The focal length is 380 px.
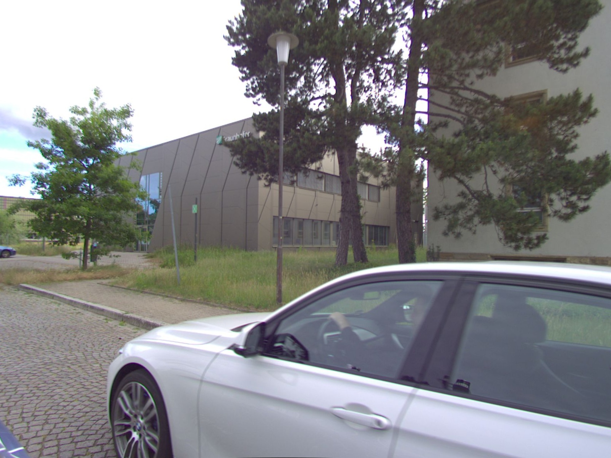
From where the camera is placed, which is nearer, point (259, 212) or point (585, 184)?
point (585, 184)

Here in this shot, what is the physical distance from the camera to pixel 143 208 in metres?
15.9

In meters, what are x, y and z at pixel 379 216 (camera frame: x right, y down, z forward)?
(7.74, -1.29, 40.63)

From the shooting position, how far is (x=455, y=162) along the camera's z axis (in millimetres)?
9519

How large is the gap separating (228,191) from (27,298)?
19253 mm

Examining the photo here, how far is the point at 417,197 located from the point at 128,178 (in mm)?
13289

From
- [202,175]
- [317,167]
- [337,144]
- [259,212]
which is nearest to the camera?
[337,144]

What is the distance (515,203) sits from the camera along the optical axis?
9670 mm

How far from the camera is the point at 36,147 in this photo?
49.3ft

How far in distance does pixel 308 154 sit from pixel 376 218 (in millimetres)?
29394

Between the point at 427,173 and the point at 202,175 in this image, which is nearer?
the point at 427,173

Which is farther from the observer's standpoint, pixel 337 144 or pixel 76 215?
pixel 76 215

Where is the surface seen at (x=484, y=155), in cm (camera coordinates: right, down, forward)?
(418, -167, 916)

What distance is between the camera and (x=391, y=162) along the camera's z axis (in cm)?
963

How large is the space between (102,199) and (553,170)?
1534 cm

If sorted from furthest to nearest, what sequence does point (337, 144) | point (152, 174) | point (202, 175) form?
point (152, 174)
point (202, 175)
point (337, 144)

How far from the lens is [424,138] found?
31.1 ft

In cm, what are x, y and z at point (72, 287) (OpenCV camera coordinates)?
(-705, 171, 1120)

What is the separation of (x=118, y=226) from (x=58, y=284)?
4614mm

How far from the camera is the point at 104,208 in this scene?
16.8 metres

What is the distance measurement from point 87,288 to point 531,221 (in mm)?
12495

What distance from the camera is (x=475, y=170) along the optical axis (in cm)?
945

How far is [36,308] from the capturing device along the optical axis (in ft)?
27.4
